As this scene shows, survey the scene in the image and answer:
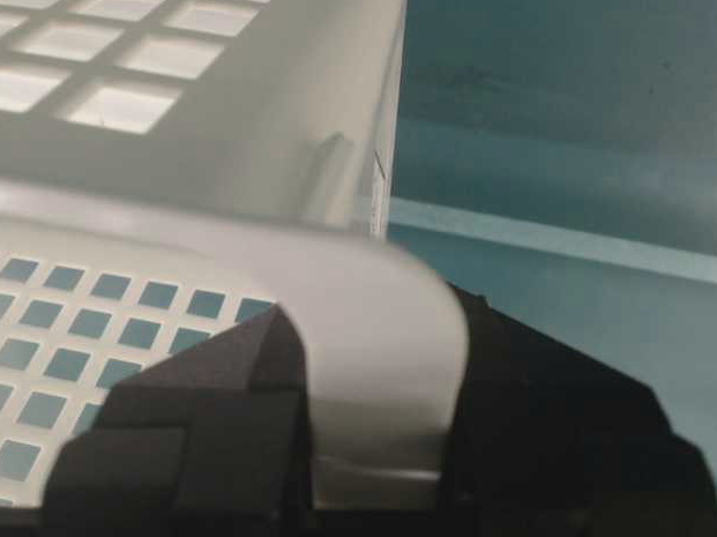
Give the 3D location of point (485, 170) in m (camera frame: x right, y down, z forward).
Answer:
(0.050, -0.039, 0.290)

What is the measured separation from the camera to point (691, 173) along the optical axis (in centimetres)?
27.6

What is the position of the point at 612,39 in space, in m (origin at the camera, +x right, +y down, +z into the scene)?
(0.088, -0.080, 0.256)

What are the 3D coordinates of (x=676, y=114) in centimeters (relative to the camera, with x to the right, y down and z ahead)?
(11.5, -5.5, 26.5)

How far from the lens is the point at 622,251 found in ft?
0.980

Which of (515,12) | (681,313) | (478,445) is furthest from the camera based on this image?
(681,313)

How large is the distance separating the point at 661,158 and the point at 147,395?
0.235m

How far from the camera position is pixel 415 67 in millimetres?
274

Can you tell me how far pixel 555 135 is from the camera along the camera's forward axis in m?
0.278

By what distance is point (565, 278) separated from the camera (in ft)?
1.018

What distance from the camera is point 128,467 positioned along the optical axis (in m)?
0.084

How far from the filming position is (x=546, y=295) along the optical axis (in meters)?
0.316

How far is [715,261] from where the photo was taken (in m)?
0.294

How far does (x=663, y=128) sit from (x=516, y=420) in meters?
0.210

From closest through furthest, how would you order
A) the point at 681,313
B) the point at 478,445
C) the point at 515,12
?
the point at 478,445, the point at 515,12, the point at 681,313

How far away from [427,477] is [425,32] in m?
0.199

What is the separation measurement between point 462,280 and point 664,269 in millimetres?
82

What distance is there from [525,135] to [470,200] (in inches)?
1.35

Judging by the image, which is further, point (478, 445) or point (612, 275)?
point (612, 275)

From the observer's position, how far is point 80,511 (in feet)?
0.262

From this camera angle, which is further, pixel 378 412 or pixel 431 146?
pixel 431 146

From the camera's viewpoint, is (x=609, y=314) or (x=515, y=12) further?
(x=609, y=314)

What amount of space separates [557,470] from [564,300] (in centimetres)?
24.0
